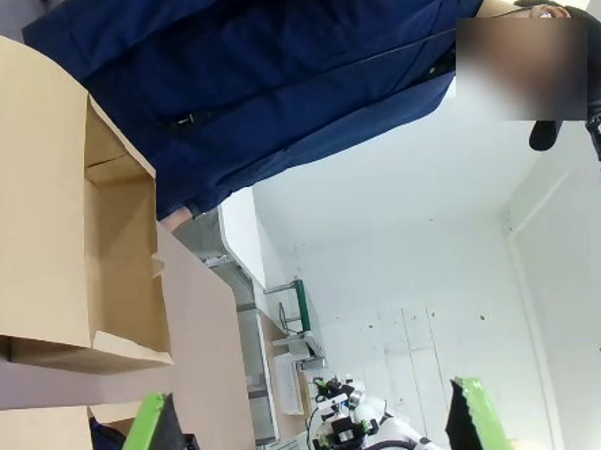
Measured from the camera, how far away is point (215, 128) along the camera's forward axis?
742mm

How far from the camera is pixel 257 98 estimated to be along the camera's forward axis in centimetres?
71.9

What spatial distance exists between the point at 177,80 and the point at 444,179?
2901mm

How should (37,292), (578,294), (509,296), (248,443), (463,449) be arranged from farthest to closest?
(509,296), (578,294), (248,443), (37,292), (463,449)

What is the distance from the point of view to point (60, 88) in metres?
0.379

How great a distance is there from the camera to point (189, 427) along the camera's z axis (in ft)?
2.348

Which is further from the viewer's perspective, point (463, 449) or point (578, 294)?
point (578, 294)

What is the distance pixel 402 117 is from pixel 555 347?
2.941m

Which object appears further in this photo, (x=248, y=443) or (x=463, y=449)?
(x=248, y=443)

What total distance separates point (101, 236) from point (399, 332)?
3.169 metres

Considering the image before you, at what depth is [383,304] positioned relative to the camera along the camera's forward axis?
11.801ft

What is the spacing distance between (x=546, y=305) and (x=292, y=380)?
201.8cm

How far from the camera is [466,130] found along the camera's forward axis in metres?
2.887

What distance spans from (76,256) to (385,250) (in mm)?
3533

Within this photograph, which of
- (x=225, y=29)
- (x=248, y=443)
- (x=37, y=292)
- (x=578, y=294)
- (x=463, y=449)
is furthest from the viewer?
(x=578, y=294)

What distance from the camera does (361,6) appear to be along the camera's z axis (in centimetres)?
62.0

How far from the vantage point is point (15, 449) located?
0.804 feet

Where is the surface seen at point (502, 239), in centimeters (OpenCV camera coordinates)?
(162.0, 9.7, 372.2)

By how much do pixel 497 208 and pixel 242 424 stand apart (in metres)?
3.216

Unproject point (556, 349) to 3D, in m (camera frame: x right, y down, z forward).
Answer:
(1.788, 0.839, 3.026)

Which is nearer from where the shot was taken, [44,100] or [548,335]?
[44,100]

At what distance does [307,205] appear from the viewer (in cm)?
345.9

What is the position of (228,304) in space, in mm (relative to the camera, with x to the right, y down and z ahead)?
(-170, 185, 1137)
